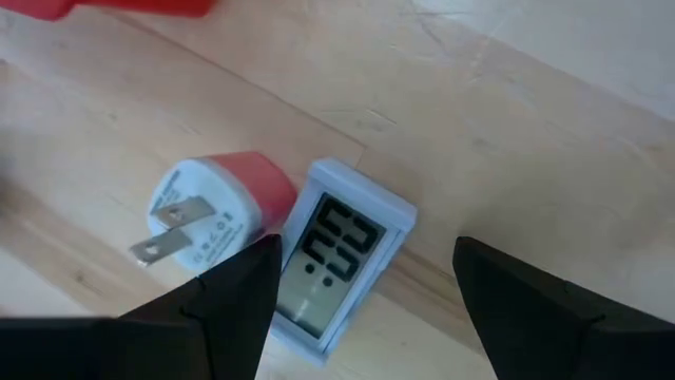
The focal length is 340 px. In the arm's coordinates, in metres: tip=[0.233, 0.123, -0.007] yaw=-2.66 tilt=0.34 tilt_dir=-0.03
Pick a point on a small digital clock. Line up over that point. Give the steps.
Small digital clock: at (336, 268)
Going straight down, the gripper lands at: (370, 250)
Error right in the image ~ -0.010 m
Error up in the image ~ -0.006 m
Image right, in the arm's axes = (cos(yaw), sin(yaw)) = (cos(-2.66), sin(-2.66)) = (-0.886, -0.463)
Image up, in the arm's axes = (-sin(yaw), cos(yaw)) = (0.463, -0.886)
Move = error right * image right + error up * image up = -0.010 * (-0.886, -0.463) + (-0.006) * (0.463, -0.886) = (0.006, 0.010) m
New position = tip + move = (0.233, 0.123) + (0.006, 0.010) = (0.239, 0.133) m
Distance to move = sqrt(0.006**2 + 0.010**2) = 0.012 m
Lined up before moving (within 0.02 m)? 0.012 < 0.02, so yes
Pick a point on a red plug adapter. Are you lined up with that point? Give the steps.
Red plug adapter: at (211, 211)
Going straight down, the gripper lands at: (370, 250)
Error right in the image ~ -0.038 m
Error up in the image ~ 0.016 m
Image right, in the arm's axes = (cos(yaw), sin(yaw)) = (cos(-2.66), sin(-2.66)) = (-0.886, -0.463)
Image up, in the arm's axes = (-sin(yaw), cos(yaw)) = (0.463, -0.886)
Move = error right * image right + error up * image up = -0.038 * (-0.886, -0.463) + 0.016 * (0.463, -0.886) = (0.041, 0.003) m
New position = tip + move = (0.233, 0.123) + (0.041, 0.003) = (0.274, 0.126) m
Distance to move = sqrt(0.041**2 + 0.003**2) = 0.041 m
Lined up (within 0.02 m)? 0.041 >= 0.02, so no
